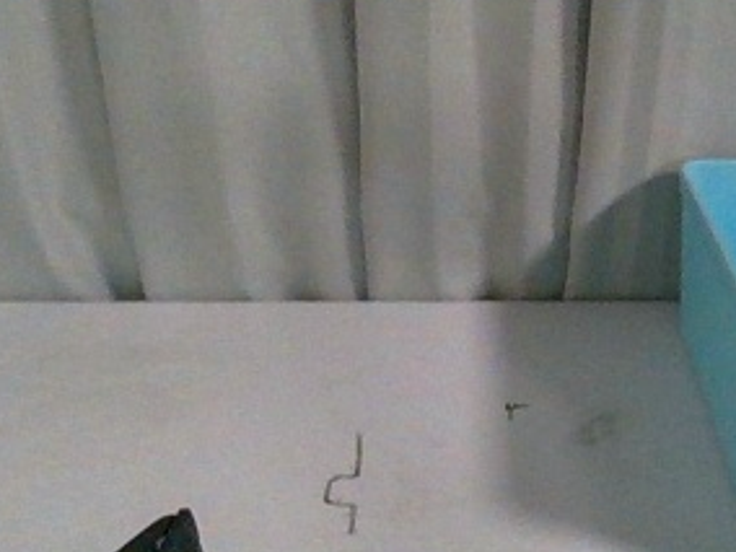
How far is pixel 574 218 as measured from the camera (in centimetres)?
59.1

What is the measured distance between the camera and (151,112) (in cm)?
56.9

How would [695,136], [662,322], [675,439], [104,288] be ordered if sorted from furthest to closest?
1. [104,288]
2. [662,322]
3. [695,136]
4. [675,439]

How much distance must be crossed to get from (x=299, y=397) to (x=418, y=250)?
0.386 ft

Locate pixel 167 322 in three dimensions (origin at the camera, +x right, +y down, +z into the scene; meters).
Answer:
(-0.116, 0.028, 0.629)

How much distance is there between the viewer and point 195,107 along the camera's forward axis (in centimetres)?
56.5

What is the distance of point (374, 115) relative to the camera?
1.842ft

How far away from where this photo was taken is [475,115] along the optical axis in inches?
22.05

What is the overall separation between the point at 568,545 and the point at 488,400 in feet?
0.368

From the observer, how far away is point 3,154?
0.587 m

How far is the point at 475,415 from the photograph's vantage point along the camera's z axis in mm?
534

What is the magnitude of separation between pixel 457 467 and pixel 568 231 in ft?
0.569

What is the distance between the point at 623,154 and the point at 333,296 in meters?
0.196

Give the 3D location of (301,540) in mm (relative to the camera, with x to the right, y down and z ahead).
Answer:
(-29, 118, 466)

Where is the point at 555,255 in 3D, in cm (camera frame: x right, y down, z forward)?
(11.2, -1.2, 61.1)

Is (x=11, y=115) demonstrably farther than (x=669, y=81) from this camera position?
Yes

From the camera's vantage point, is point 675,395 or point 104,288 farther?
point 104,288

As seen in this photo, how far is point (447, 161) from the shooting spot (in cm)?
57.3

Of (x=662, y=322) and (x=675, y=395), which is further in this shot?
(x=662, y=322)

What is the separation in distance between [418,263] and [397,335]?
0.047m

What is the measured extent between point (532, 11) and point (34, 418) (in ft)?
1.078

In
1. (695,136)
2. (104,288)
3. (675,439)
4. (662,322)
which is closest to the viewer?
(675,439)

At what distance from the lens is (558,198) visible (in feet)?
1.927
